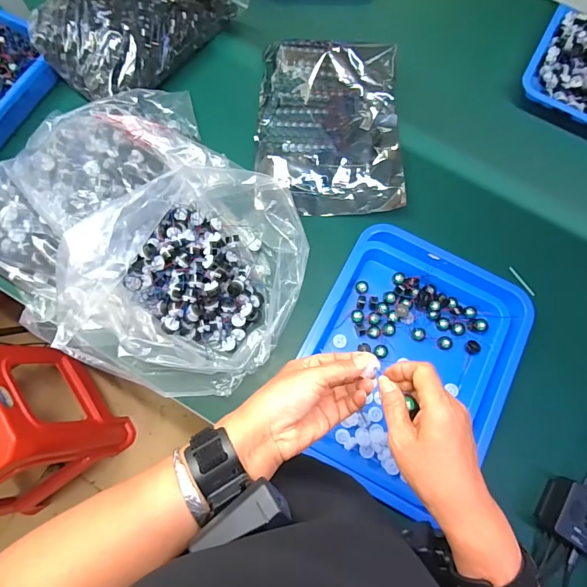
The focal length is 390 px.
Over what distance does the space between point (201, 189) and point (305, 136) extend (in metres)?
0.230

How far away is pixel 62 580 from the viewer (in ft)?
0.795

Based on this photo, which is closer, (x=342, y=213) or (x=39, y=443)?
(x=342, y=213)

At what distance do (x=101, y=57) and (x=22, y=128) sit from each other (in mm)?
214

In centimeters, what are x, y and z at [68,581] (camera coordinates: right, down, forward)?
(-14.1, 18.0, 24.2)

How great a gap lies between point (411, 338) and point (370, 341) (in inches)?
2.62

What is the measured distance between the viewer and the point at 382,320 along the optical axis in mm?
613

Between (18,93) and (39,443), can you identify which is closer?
(18,93)

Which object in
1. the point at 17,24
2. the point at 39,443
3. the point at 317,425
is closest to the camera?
the point at 317,425

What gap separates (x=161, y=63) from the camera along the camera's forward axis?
27.52 inches

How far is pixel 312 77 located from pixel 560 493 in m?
0.770

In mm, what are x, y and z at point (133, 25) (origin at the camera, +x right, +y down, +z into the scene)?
(-273, -458, 660)

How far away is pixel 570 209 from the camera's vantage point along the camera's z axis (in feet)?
2.558

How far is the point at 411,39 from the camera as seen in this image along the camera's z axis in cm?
82.8

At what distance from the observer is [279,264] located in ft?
2.009

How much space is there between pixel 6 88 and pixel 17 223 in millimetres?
283

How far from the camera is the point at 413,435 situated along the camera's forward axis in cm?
31.9

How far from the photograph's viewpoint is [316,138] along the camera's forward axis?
694mm

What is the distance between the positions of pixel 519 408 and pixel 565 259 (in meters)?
0.272

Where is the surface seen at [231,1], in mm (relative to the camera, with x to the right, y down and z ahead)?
(-120, -566, 750)

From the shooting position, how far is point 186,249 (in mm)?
572

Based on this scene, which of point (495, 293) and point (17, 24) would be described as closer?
point (495, 293)

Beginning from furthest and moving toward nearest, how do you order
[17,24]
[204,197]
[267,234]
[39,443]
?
[39,443]
[17,24]
[267,234]
[204,197]
